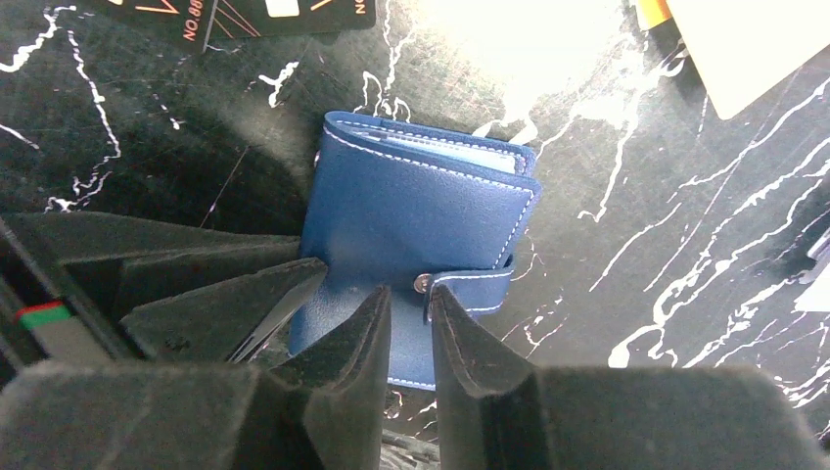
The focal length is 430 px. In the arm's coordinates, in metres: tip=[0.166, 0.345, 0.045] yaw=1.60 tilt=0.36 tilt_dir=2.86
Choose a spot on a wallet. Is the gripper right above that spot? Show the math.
Wallet: pixel (425, 191)
Where the gripper would land: (406, 272)
Gap right in the picture: about 0.007 m
Gap up in the picture: about 0.034 m
Picture right, in the arm's axes = (cos(yaw), sin(yaw)) = (cos(1.60), sin(1.60)) = (-0.029, 1.000)
Picture up, in the arm's axes = (-sin(yaw), cos(yaw)) = (-1.000, -0.029)
Move = gap right * picture right + gap up * picture up = 0.007 * (-0.029, 1.000) + 0.034 * (-1.000, -0.029) = (-0.034, 0.006) m
New position = tip + move = (0.166, 0.345) + (-0.034, 0.006) = (0.132, 0.351) m
Length of the move = sqrt((-0.034)^2 + 0.006^2) = 0.035 m
Lined up (within 0.02 m)? 0.035 >= 0.02, so no
